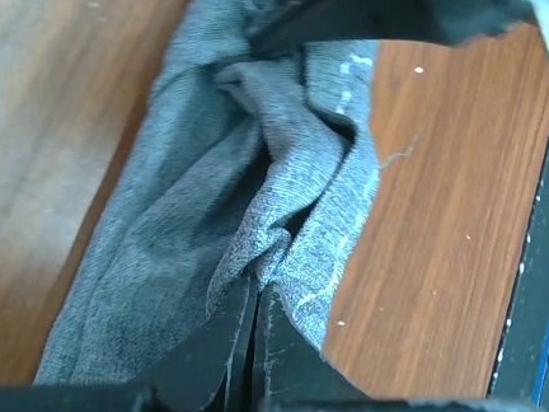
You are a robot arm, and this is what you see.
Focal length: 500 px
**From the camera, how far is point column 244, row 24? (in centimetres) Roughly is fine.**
19cm, roughly.

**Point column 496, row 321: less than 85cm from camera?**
Yes

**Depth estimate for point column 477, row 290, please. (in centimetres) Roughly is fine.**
Maybe 32cm.

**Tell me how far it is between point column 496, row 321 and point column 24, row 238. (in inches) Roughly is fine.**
My estimate is 12in.

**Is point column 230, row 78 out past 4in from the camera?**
Yes

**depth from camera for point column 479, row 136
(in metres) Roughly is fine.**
Roughly 0.33m.

